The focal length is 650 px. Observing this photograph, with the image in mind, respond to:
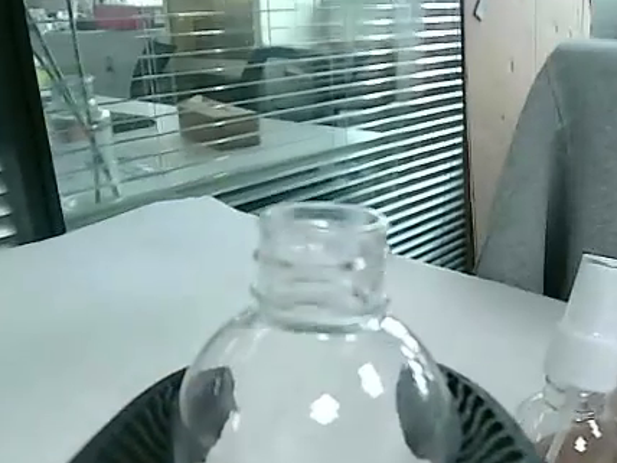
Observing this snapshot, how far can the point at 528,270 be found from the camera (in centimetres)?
54.4

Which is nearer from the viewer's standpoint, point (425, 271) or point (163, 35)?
point (425, 271)

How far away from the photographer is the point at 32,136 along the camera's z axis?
0.80 meters

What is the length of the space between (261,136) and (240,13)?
19.7 centimetres

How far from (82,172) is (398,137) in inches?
26.24

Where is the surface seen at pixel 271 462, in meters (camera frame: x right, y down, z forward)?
(-0.005, 0.034, 0.095)

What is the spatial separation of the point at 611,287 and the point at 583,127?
31.9 centimetres

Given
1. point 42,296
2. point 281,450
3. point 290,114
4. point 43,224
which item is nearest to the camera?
point 281,450

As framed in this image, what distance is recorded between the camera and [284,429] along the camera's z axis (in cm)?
9.6

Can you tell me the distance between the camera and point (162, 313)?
1.715 ft

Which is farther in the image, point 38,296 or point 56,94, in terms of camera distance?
point 56,94

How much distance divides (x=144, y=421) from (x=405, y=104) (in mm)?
1294

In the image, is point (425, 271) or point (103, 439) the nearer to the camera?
point (103, 439)

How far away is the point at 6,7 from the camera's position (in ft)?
2.50

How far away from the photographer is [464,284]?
544 millimetres

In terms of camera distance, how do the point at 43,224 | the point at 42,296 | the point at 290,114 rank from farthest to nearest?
the point at 290,114
the point at 43,224
the point at 42,296

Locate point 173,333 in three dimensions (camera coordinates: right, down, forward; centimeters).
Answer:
(-10.1, 7.7, 48.8)

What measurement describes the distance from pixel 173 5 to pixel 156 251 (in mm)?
471

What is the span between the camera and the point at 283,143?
1166 millimetres

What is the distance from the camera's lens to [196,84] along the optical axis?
3.385ft

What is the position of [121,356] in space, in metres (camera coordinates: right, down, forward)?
(-0.131, 0.088, 0.458)

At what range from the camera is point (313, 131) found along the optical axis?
3.950 ft

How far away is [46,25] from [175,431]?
34.22 inches
